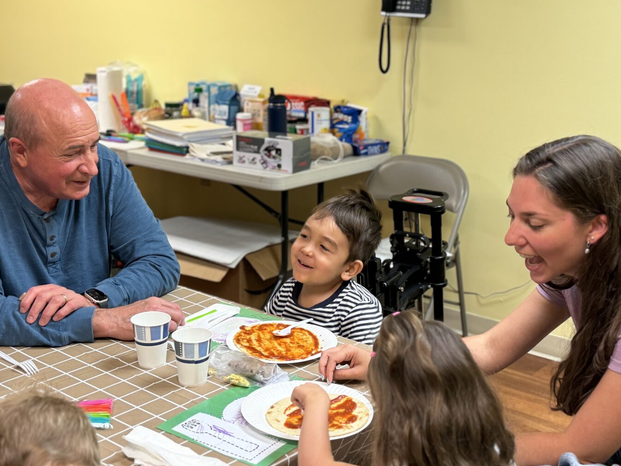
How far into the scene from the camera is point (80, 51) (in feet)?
15.4

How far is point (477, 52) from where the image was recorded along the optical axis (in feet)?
10.5

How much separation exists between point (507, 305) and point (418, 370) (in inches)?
96.3

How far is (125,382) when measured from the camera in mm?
1365

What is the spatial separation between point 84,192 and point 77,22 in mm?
3221

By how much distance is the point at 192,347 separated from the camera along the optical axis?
132cm

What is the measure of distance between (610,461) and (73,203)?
140 cm

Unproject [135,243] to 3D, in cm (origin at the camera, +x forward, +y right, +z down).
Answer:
(194, -47, 3)

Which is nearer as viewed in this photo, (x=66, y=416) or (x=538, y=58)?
(x=66, y=416)

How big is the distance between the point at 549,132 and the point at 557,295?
1.70 metres

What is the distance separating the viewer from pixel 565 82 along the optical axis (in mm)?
3016

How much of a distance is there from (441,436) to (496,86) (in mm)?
2419

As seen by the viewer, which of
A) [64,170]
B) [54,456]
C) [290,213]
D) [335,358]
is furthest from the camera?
[290,213]

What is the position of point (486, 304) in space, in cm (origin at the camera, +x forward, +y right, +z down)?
(343, 85, 34)

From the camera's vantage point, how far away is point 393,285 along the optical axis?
2498mm

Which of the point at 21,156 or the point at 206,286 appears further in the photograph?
the point at 206,286

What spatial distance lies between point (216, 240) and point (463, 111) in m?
1.29

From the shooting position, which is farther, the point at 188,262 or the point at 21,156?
the point at 188,262

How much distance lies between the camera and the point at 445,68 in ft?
10.8

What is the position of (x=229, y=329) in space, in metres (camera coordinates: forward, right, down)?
(1.64, -0.18, 0.22)

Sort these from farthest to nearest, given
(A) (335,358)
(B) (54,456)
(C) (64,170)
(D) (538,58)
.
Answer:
(D) (538,58)
(C) (64,170)
(A) (335,358)
(B) (54,456)

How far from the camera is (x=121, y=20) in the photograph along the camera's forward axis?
14.4 ft

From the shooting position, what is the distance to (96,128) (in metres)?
1.84
